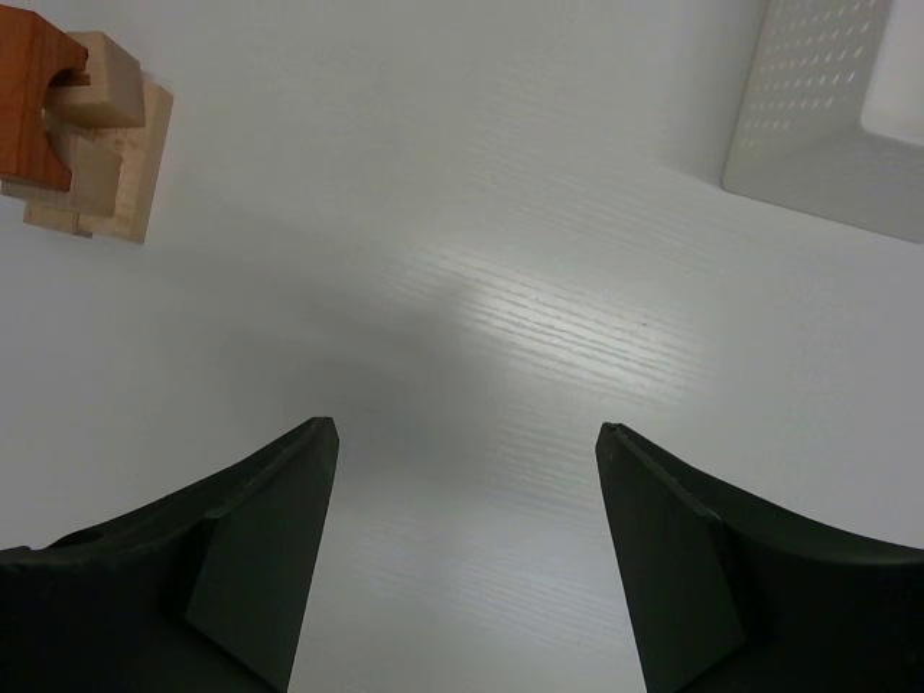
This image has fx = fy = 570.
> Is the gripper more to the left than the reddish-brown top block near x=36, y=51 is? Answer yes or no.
no
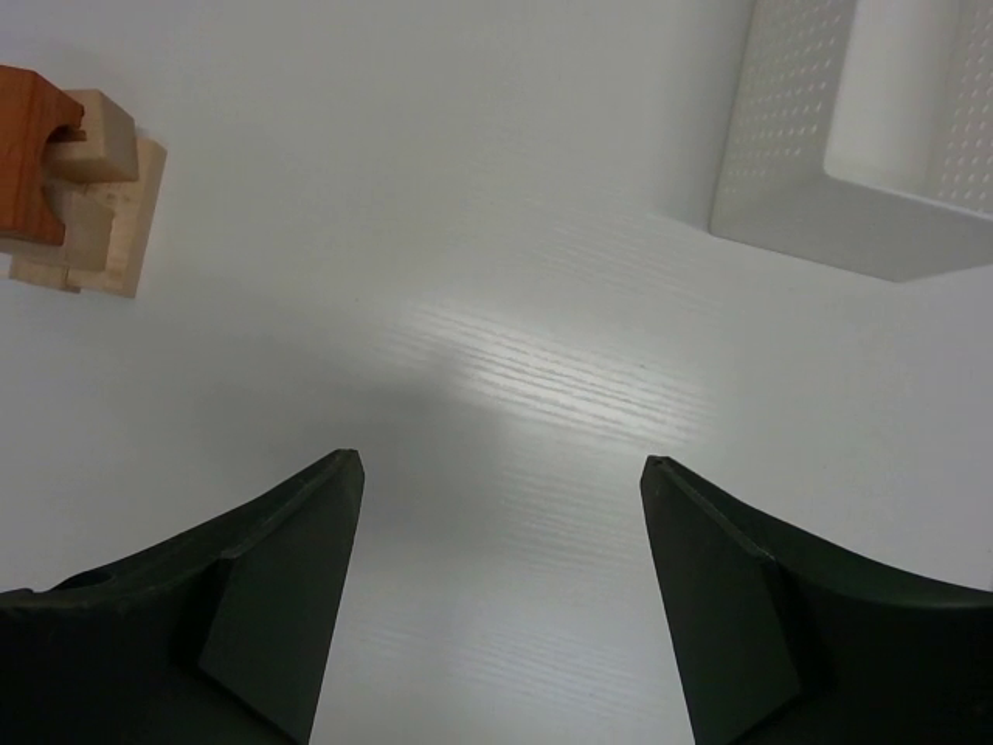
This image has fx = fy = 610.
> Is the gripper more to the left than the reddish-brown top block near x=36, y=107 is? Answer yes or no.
no
